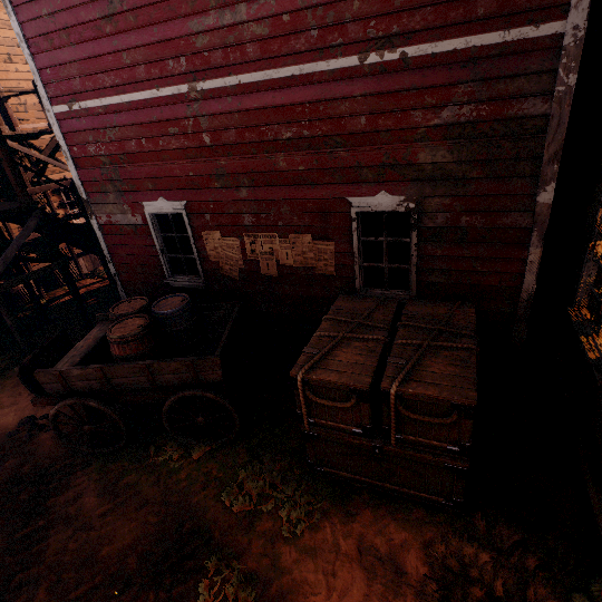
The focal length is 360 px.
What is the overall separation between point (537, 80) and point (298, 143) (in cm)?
295

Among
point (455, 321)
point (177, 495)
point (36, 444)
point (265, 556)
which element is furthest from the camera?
point (36, 444)

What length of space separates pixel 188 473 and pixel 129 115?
5.74m

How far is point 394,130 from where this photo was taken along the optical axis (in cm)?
450

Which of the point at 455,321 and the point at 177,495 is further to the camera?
the point at 177,495

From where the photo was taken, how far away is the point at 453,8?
12.1ft

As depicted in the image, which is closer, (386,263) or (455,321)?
(455,321)

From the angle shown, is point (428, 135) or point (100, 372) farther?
point (100, 372)

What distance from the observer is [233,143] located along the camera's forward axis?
5.45 meters

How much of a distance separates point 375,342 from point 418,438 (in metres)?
1.23

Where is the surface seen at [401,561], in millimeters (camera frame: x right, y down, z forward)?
(1137, 2902, 4004)

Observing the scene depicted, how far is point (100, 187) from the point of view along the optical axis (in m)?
6.98

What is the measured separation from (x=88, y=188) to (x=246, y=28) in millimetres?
4464

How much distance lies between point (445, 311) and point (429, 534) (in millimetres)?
2776

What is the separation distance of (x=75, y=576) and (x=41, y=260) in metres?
7.45

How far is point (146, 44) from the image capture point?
17.2ft

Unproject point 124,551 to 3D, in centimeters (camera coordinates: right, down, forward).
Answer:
(-216, 307, 457)

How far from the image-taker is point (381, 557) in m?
4.06

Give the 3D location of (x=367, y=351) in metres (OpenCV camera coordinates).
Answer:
(0.84, 0.63, 4.47)

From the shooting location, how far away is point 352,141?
4.76 m

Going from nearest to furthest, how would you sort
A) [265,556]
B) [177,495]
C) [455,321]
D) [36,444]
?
[265,556] < [455,321] < [177,495] < [36,444]

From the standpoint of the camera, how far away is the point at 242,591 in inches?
157

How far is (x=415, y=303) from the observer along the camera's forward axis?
5.32m
